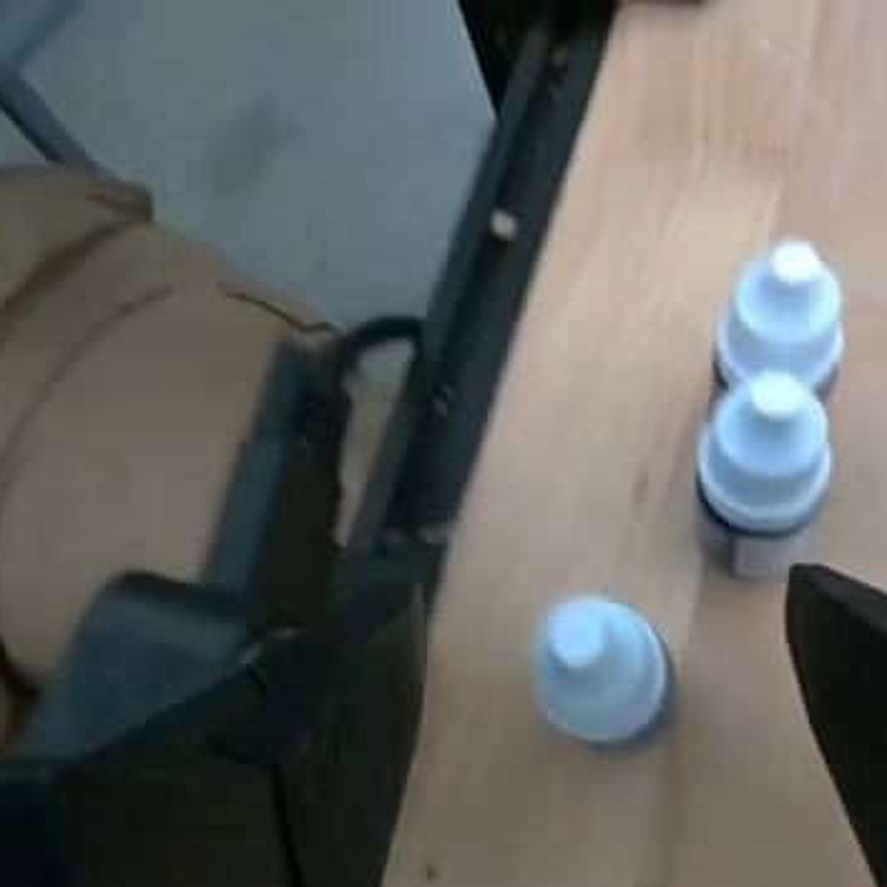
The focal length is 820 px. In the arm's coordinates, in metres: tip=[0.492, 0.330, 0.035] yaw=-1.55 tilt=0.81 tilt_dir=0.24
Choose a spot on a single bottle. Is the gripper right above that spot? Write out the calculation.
Single bottle: pixel (601, 672)
Where the gripper would land: (609, 595)
Offset right in the image ≈ 0.001 m
Offset up in the image ≈ -0.012 m
Image right, in the arm's axes = (cos(yaw), sin(yaw)) = (cos(-1.55), sin(-1.55)) = (0.021, -1.000)
Image up, in the arm's axes = (-sin(yaw), cos(yaw)) = (1.000, 0.021)
Move = offset right * image right + offset up * image up = 0.001 * (0.021, -1.000) + (-0.012) * (1.000, 0.021) = (-0.012, -0.001) m
Target = tip + move = (0.492, 0.330) + (-0.012, -0.001) = (0.480, 0.329) m
Distance to move = sqrt((-0.012)^2 + (-0.001)^2) = 0.012 m
Lined up (within 0.02 m)? 0.012 < 0.02, so yes
